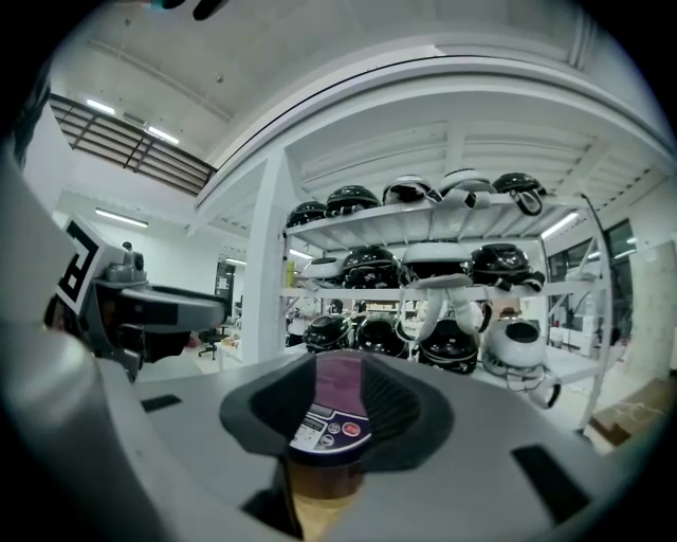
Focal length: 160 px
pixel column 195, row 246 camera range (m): 3.08
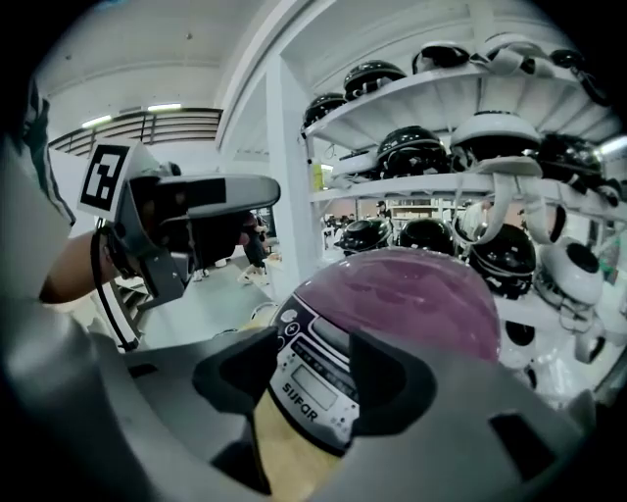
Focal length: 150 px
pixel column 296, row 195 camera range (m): 0.88
